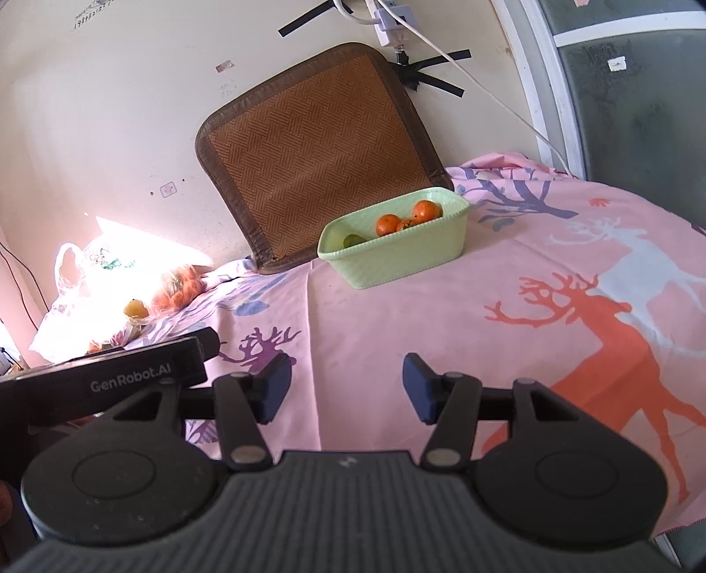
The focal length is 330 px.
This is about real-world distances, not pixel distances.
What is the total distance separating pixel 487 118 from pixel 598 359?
55.9 cm

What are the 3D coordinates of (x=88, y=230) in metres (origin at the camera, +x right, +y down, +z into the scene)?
(-0.583, -0.120, 0.571)

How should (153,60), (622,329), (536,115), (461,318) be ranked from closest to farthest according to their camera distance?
(622,329), (461,318), (153,60), (536,115)

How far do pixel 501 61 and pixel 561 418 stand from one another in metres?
0.707

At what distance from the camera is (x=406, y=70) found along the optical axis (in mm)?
504

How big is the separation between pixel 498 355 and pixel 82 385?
0.769ft

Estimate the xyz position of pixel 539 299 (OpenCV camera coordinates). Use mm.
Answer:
(156, 13, 233)

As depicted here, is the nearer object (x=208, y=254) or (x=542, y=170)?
(x=542, y=170)

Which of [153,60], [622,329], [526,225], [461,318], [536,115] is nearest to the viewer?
[622,329]

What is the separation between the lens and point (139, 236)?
595mm

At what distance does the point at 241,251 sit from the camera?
0.635 m

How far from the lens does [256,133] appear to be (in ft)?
1.727

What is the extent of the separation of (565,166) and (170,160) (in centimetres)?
73.3

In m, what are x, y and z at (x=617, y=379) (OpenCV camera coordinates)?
(0.166, 0.059, 0.143)

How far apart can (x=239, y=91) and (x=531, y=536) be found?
650 millimetres

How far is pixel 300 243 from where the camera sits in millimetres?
601

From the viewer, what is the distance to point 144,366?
0.111m

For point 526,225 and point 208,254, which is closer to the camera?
point 526,225

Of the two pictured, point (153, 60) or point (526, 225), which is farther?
point (153, 60)

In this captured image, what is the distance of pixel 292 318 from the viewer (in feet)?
1.176

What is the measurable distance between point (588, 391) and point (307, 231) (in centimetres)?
52.6

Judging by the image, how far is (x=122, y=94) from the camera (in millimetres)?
465

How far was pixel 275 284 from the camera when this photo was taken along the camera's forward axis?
1.567ft
